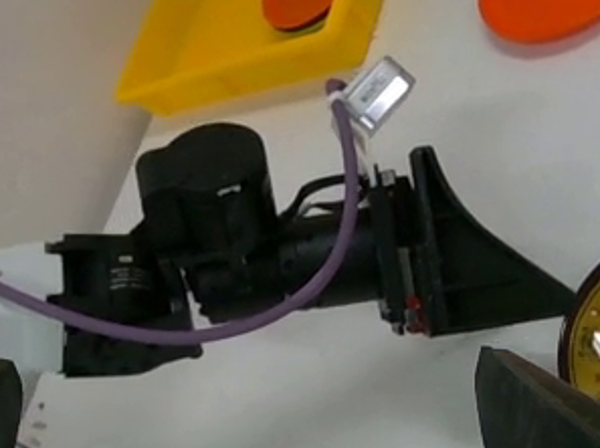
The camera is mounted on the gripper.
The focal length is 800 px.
Is the spot at (570, 346) out past 100 cm from the camera? Reply YES or NO.

NO.

please estimate depth for the spot at (61, 396)

86.4 cm.

how far is the spot at (302, 273) from the spot at (108, 180) in real life

63.5 cm.

